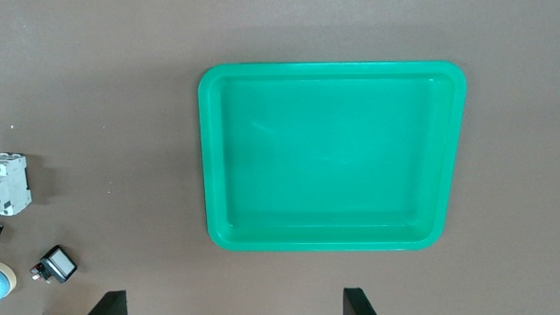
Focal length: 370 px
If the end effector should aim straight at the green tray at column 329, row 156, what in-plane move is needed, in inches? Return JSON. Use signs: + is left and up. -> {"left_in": -4.4, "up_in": 1.1}
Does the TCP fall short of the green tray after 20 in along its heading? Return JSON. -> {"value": false}
